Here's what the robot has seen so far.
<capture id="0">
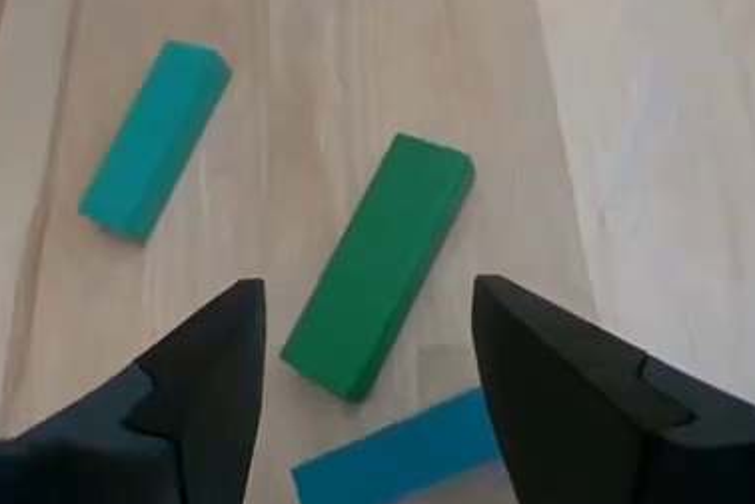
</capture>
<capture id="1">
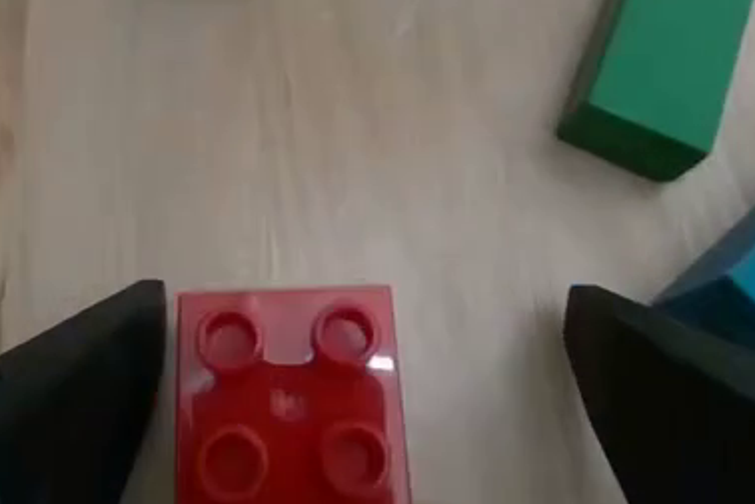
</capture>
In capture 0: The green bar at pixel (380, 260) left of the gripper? No
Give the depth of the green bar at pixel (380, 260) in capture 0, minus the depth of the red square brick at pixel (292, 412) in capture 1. 9.1 centimetres
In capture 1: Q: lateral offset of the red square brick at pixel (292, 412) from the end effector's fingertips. Left 1.2 centimetres
